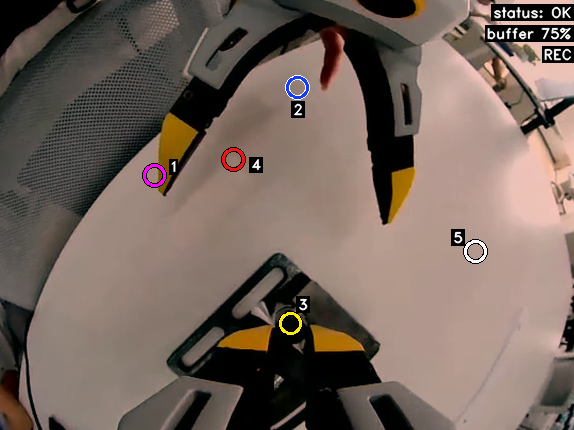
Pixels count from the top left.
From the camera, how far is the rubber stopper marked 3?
0.116 m
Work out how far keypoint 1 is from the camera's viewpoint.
0.193 m
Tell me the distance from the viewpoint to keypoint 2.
0.234 m
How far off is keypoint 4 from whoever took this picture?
0.205 m
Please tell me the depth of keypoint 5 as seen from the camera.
0.221 m
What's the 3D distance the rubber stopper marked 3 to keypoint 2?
0.241 m
